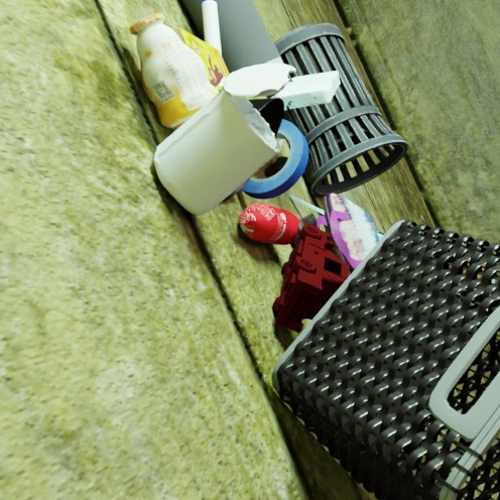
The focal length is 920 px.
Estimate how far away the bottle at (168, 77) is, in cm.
89.1
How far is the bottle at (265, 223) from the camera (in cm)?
101.5
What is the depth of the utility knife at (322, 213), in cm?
128.9
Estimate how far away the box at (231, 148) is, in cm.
82.8
